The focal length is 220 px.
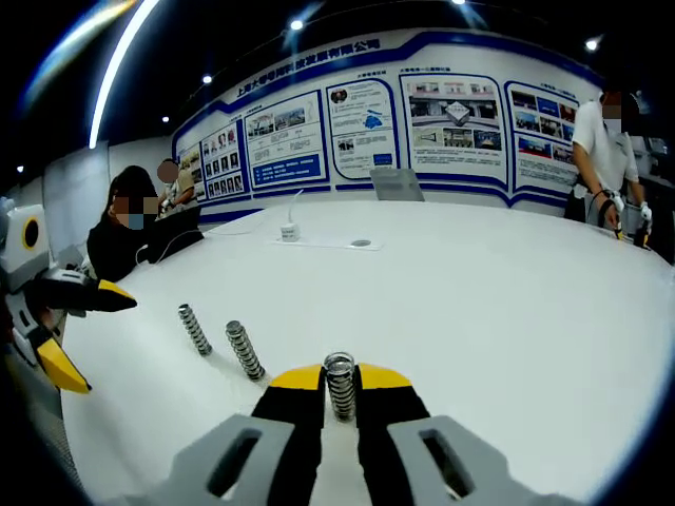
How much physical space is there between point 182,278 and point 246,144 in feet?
9.193

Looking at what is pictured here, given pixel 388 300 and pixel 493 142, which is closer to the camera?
pixel 388 300

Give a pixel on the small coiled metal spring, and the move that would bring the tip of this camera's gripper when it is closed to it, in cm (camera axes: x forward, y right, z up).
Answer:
[340,394], offset (-1.5, -0.5, -1.5)

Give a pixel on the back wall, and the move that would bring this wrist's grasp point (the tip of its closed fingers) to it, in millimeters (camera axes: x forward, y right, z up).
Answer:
(265, 80), offset (1850, -964, 2328)

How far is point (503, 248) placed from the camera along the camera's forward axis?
14.61 inches

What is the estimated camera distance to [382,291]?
28.0 centimetres

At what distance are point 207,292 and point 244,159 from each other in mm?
2911

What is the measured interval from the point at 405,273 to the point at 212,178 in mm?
3701

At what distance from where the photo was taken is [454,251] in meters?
0.380

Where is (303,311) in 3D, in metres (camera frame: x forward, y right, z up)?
(0.252, -0.045, -0.059)

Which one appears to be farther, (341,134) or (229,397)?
(341,134)

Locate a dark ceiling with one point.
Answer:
(212, 32)

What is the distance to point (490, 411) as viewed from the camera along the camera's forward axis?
4.08 inches

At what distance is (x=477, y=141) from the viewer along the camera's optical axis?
149.7 centimetres

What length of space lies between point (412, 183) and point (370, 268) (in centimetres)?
131.9

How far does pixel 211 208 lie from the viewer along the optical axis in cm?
327.5

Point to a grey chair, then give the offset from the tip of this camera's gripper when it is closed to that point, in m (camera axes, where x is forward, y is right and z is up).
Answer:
(397, 182), offset (1.252, 0.363, 0.580)

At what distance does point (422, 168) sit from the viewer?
183.2 centimetres

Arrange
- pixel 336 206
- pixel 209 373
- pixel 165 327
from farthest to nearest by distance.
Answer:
pixel 336 206 → pixel 165 327 → pixel 209 373

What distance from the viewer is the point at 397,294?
0.269 metres

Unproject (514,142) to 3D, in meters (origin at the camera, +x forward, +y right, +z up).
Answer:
(1.324, 1.550, 1.062)
